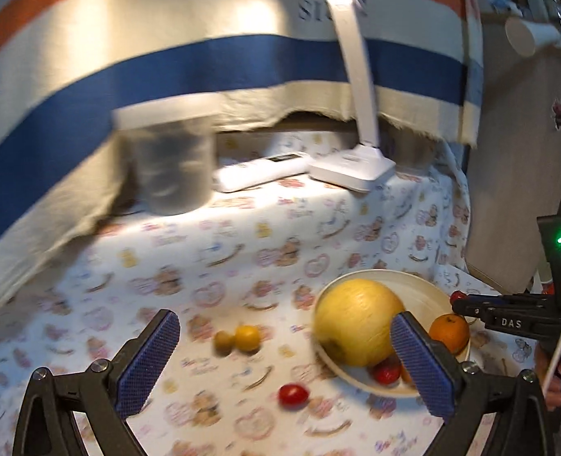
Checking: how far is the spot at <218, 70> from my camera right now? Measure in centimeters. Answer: 22.3 cm from the camera.
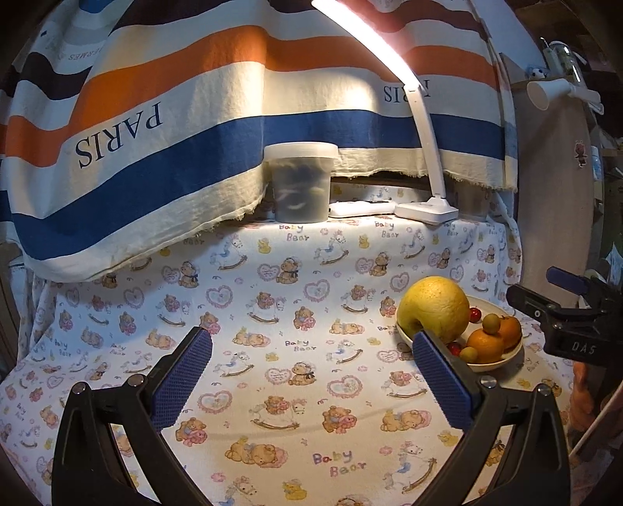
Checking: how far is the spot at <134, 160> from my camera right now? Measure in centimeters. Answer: 19.9 cm from the camera.
